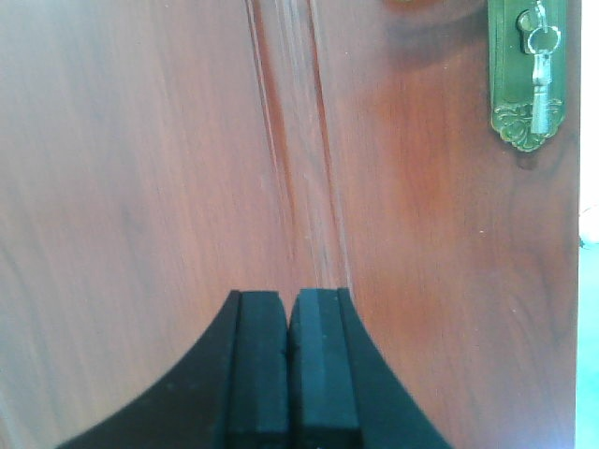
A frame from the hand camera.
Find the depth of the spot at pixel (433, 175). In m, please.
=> Around 0.428 metres.
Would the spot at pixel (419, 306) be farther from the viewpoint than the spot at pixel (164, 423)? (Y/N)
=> Y.
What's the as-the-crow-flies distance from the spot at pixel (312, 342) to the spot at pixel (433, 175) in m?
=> Around 0.371 metres.
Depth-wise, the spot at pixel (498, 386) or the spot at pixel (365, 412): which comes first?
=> The spot at pixel (365, 412).
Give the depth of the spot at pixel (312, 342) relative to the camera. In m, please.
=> Around 0.084 metres.
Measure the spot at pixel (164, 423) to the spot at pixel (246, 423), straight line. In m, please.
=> Around 0.012 metres.
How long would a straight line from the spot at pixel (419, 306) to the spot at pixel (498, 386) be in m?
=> Around 0.132 metres.
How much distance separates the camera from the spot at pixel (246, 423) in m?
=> Around 0.066 metres.
